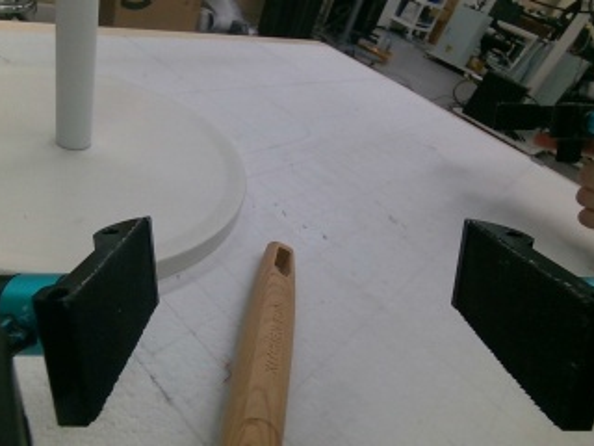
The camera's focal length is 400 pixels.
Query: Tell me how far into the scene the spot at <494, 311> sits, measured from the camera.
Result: 9 centimeters
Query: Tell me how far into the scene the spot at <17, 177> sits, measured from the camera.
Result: 19 centimeters
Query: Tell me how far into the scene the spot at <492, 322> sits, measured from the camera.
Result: 9 centimeters
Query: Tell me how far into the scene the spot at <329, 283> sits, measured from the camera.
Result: 23 centimeters
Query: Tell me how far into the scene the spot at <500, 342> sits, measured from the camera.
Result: 9 centimeters
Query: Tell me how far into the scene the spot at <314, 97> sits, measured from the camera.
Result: 50 centimeters
